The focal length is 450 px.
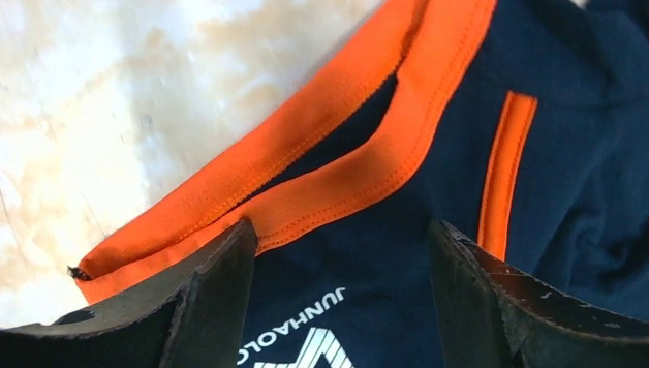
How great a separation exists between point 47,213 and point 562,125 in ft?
0.576

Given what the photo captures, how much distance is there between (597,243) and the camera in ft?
0.532

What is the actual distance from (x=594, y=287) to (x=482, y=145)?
7.4cm

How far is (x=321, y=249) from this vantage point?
0.501 ft

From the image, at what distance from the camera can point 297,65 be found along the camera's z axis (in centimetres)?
14.4

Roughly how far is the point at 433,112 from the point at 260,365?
0.108 m

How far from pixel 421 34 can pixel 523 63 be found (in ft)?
0.118

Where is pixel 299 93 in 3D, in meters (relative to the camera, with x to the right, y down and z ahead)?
(-0.008, -0.029, 0.144)

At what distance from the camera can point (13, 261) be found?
153mm

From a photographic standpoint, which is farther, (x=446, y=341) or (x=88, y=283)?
(x=88, y=283)

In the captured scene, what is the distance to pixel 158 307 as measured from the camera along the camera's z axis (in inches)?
3.09

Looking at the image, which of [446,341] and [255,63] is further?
[255,63]

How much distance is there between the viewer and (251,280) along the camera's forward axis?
0.149 meters

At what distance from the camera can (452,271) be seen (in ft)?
0.383

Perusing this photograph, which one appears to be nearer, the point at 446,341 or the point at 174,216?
the point at 446,341

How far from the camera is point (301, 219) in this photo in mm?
149

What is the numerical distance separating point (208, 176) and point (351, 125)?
0.050 meters

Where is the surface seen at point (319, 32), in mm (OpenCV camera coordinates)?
(-1, -48, 142)

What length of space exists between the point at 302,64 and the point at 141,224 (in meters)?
0.076

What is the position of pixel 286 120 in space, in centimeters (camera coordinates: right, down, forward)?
(-1.2, -2.1, 14.5)

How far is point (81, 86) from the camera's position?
142 mm
